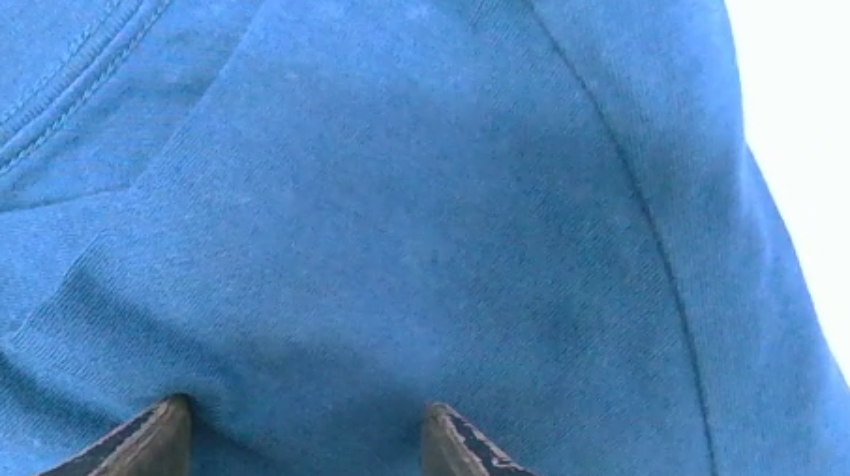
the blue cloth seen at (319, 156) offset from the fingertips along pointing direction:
3.4 centimetres.
